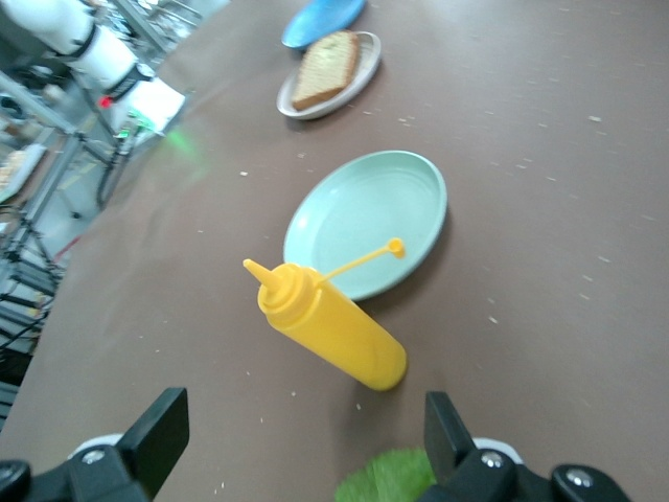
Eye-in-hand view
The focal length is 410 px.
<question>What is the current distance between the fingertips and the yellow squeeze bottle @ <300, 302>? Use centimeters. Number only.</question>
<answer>9.3</answer>
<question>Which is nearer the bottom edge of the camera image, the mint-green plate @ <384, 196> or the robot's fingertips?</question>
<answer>the robot's fingertips</answer>
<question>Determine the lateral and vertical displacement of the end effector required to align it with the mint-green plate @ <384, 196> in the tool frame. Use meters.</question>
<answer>right: 0.068 / up: 0.089</answer>
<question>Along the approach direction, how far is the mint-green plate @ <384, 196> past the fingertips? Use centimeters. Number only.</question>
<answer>31.9</answer>
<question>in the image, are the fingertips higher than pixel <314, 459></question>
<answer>yes</answer>
